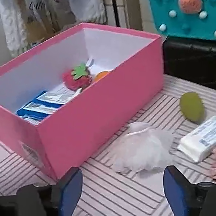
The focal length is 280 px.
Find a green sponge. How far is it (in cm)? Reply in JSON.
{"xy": [191, 105], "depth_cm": 44.4}
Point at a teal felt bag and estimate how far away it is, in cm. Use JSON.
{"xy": [193, 9], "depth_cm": 91.2}
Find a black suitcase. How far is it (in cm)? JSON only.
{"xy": [210, 64], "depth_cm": 98.4}
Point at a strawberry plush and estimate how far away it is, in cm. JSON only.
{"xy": [76, 76], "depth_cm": 54.3}
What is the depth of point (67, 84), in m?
0.56
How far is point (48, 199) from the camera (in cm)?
10.0
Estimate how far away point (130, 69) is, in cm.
43.6
